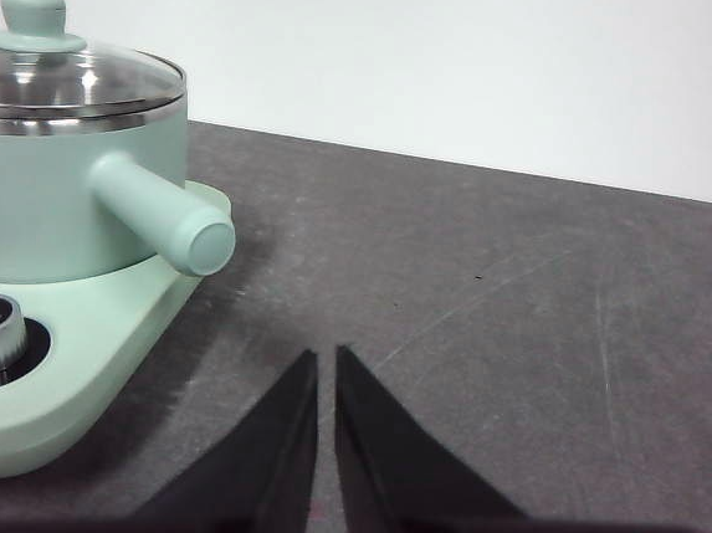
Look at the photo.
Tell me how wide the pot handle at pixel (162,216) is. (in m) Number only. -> 0.029
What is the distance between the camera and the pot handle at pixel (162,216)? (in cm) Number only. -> 24.1
